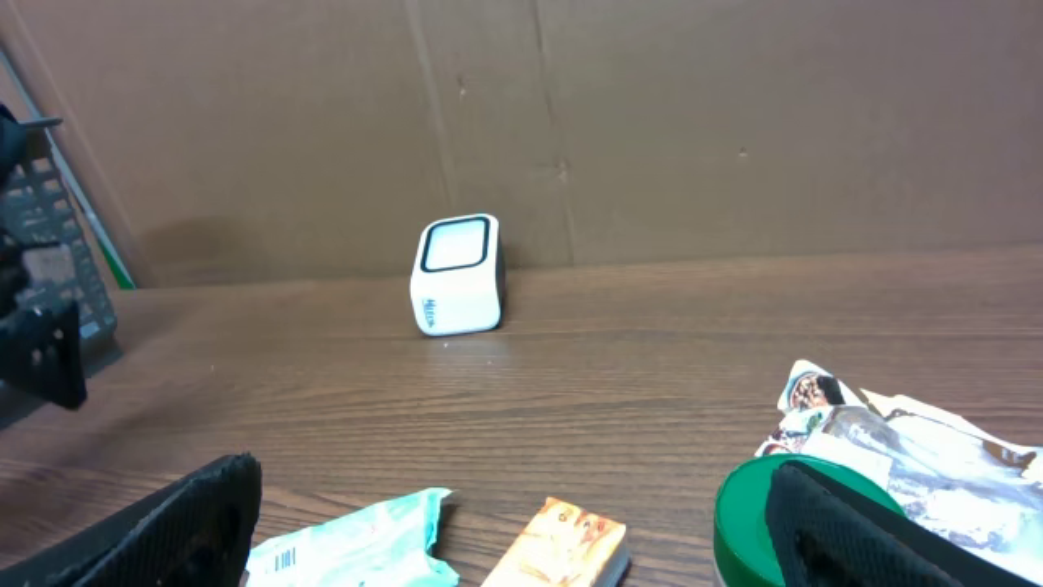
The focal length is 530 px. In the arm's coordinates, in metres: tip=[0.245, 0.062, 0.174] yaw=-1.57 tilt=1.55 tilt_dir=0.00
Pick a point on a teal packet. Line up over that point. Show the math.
Teal packet: pixel (362, 547)
Spot straight below the gripper: below the image
Error right in the image ≈ -0.118 m
Error up in the image ≈ 0.132 m
Image right, in the arm's axes = (cos(yaw), sin(yaw)) = (cos(-1.57), sin(-1.57)) = (0.001, -1.000)
Image up, in the arm's axes = (-sin(yaw), cos(yaw)) = (1.000, 0.001)
Move = error right × image right + error up × image up = -0.118 × (0.001, -1.000) + 0.132 × (1.000, 0.001) = (0.132, 0.118) m
Target = tip + move = (0.245, 0.062) + (0.132, 0.118) = (0.377, 0.180) m
Length of the move = √(0.132² + 0.118²) = 0.177 m
Lined up to begin with (within 0.02 m)? 0.177 ≥ 0.02, so no
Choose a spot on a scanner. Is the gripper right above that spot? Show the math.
Scanner: pixel (458, 276)
Spot straight below the gripper: below the image
Error right in the image ≈ -0.085 m
Error up in the image ≈ 0.415 m
Image right, in the arm's axes = (cos(yaw), sin(yaw)) = (cos(-1.57), sin(-1.57)) = (0.001, -1.000)
Image up, in the arm's axes = (-sin(yaw), cos(yaw)) = (1.000, 0.001)
Move = error right × image right + error up × image up = -0.085 × (0.001, -1.000) + 0.415 × (1.000, 0.001) = (0.415, 0.085) m
Target = tip + move = (0.245, 0.062) + (0.415, 0.085) = (0.660, 0.147) m
Length of the move = √(0.415² + 0.085²) = 0.424 m
Lined up (within 0.02 m)? 0.424 ≥ 0.02, so no
